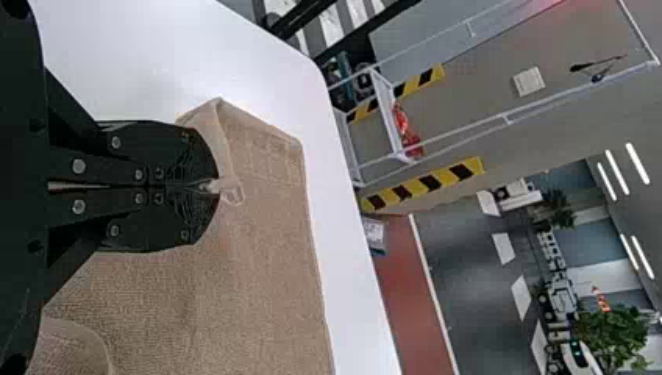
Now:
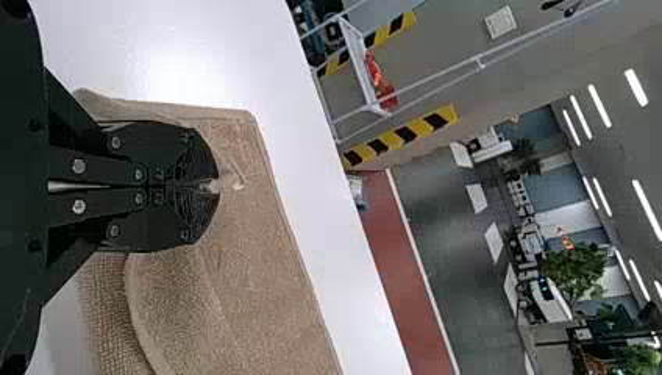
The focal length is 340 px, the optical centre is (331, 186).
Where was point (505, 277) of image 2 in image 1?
[532, 336]
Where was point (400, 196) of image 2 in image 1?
[422, 242]
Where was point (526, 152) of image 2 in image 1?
[559, 203]
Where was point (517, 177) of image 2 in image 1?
[548, 228]
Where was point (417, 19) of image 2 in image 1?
[446, 74]
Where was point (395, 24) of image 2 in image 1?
[425, 77]
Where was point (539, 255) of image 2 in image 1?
[571, 315]
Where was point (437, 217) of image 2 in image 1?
[460, 267]
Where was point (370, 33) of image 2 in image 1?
[400, 84]
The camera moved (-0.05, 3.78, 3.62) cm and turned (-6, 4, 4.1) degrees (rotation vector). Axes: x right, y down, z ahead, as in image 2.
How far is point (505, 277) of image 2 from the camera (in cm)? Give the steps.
Match in image 1: (532, 336)
Lens distortion: small
Corrected for the turn = (532, 336) rotated by (6, -4, -4.1) degrees = (503, 278)
Disparity in x = 503 - 505 = -2 px, too small to triangulate
Depth by eye: about 622.2 cm
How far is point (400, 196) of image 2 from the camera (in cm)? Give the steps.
Match in image 1: (422, 242)
Lens distortion: small
Corrected for the turn = (422, 242) rotated by (6, -4, -4.1) degrees = (399, 200)
Disparity in y = 200 - 196 = 4 px, too small to triangulate
Depth by eye: about 319.5 cm
